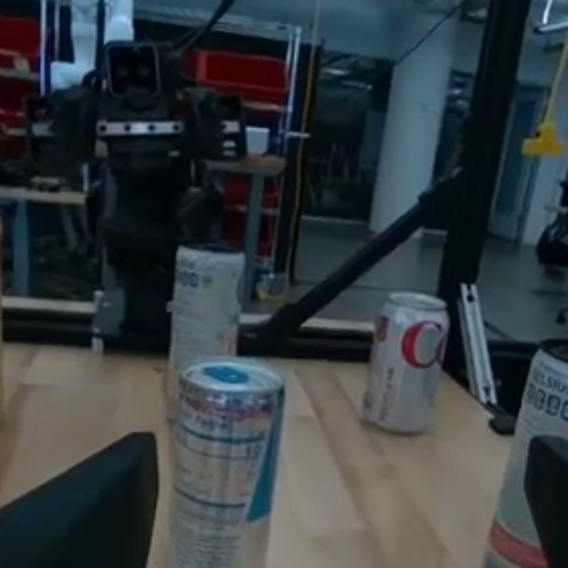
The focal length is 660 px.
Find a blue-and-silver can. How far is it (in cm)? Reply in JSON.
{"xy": [224, 491], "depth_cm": 31.7}
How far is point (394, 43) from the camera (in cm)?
468.6
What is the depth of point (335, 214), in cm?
478.1
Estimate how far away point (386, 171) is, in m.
4.762
